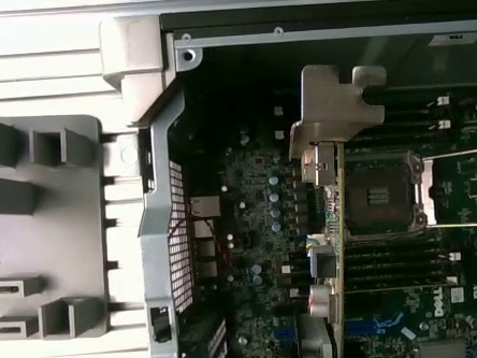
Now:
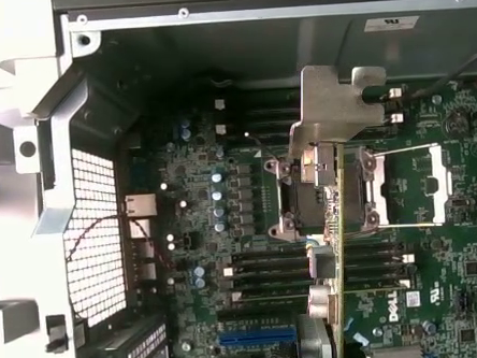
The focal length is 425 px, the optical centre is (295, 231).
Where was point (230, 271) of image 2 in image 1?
[288, 269]
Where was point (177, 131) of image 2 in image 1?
[236, 137]
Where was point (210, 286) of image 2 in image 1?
[266, 283]
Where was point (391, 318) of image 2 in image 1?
[437, 313]
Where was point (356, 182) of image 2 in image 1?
[403, 184]
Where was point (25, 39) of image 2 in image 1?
[134, 55]
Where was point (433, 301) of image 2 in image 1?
[476, 297]
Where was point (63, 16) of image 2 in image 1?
[169, 35]
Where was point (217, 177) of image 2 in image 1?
[274, 180]
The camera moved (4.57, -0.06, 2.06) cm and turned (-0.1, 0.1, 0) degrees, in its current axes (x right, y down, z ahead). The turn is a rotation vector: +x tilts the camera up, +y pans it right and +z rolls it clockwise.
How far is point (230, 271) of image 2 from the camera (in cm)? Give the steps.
Match in image 1: (288, 269)
Lens distortion: small
Corrected for the turn = (288, 269) rotated by (0.1, -0.1, 0) degrees = (287, 268)
Shift in x = 287 − 230 = 57 px
Pixels from centre = 287 − 295 = -8 px
Depth = (focal length × move right − pixels from centre × move ahead) ÷ shift = (425 × 4.57 − (-8) × 2.06) ÷ 57 = (1942.25 − (-16.48)) ÷ 57 = 1958.73 ÷ 57 = 34.4 cm
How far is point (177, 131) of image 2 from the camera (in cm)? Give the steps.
Match in image 1: (236, 137)
Lens distortion: small
Corrected for the turn = (236, 137) rotated by (0.1, -0.1, 0) degrees = (235, 136)
Shift in x = 235 − 177 = 58 px
Pixels from centre = 235 − 295 = -60 px
Depth = (focal length × move right − pixels from centre × move ahead) ÷ shift = (425 × 4.57 − (-60) × 2.06) ÷ 58 = (1942.25 − (-123.6)) ÷ 58 = 2065.85 ÷ 58 = 35.6 cm
